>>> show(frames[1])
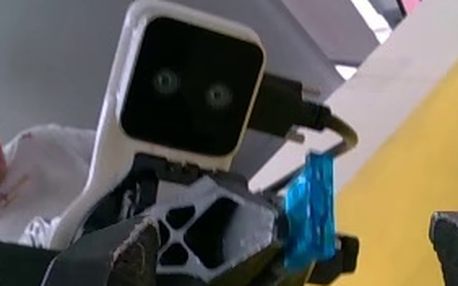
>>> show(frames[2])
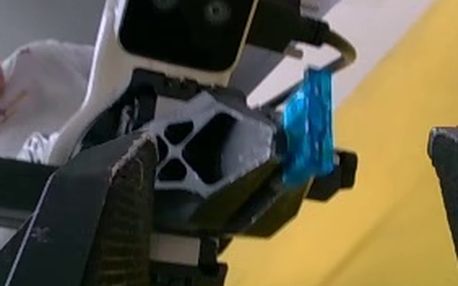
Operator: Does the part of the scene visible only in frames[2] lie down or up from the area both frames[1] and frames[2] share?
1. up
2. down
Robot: 2
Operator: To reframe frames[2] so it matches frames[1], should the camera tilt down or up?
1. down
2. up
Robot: 2
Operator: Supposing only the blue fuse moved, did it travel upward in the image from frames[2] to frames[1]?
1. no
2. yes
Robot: 1
